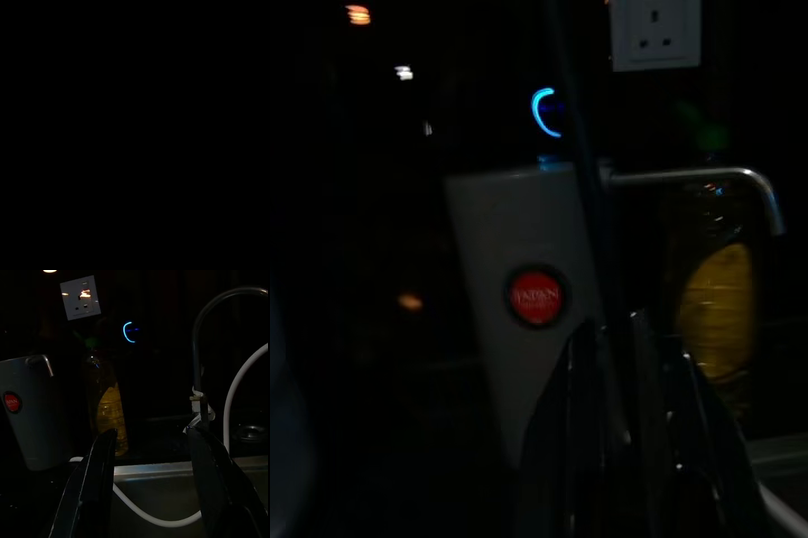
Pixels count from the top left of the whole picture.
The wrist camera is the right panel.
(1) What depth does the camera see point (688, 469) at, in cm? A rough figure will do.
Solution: 7
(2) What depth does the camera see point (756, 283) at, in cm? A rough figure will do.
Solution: 40
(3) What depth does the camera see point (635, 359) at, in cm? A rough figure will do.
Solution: 9
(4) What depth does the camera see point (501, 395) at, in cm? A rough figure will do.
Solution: 35
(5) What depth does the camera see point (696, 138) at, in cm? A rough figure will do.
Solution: 36
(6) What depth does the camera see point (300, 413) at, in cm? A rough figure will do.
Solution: 38
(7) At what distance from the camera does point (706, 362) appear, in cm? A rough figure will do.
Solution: 42
